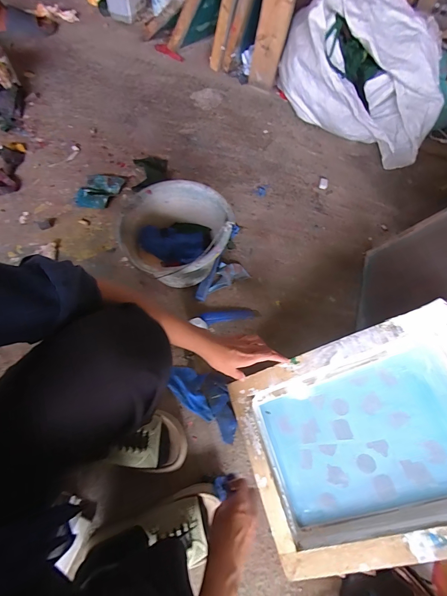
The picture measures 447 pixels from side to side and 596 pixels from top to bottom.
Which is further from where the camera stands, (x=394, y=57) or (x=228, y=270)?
(x=394, y=57)

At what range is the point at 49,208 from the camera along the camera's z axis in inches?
31.66

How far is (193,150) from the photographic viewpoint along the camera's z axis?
3.105ft

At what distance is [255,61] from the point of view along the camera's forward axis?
1035 mm

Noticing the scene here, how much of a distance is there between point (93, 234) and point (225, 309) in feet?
1.355

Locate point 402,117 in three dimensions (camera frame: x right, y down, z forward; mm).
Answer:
(625, -635, 1001)

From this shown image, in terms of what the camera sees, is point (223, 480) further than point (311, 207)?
No

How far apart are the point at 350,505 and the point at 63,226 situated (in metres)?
0.891

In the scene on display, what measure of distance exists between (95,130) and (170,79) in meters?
0.400

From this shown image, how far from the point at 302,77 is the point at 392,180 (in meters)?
0.466

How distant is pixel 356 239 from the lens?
86.9 cm

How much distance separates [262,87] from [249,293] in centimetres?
92.1

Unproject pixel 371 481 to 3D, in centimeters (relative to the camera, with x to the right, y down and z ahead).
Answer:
(24.7, 30.2, 52.0)

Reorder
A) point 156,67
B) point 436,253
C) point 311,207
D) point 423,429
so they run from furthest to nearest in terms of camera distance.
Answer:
point 156,67
point 311,207
point 436,253
point 423,429

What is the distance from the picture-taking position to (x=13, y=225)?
30.98 inches

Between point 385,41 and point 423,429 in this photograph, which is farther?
point 385,41

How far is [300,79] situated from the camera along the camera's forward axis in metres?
0.980

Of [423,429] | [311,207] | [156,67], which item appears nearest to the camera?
[423,429]

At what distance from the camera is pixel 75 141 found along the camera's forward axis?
3.007ft

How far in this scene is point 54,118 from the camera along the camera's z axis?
94.3cm

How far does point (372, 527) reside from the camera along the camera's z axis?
50.5 centimetres

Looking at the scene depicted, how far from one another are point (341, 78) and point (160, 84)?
0.649m

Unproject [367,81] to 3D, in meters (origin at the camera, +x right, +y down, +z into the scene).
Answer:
(0.511, -0.776, 1.012)
